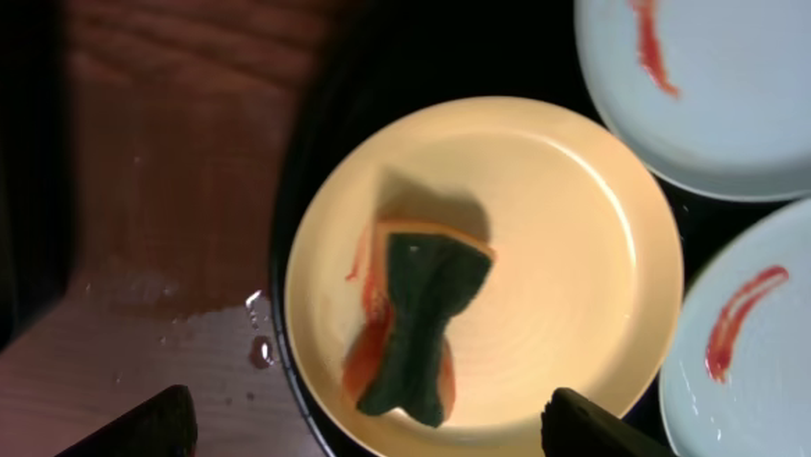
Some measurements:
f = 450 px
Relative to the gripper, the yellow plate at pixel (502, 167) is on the right.
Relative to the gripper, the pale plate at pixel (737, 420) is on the right.
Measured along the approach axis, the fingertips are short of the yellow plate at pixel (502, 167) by 13.8 cm.
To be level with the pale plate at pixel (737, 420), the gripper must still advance 10.6 cm.
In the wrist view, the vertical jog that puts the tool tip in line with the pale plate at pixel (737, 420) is 11.5 cm down.
